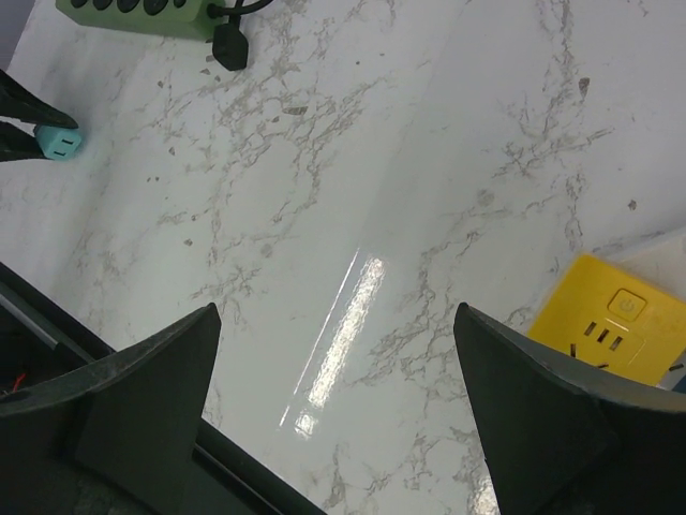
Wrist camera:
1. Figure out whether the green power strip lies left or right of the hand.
left
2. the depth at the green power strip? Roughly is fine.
about 0.42 m
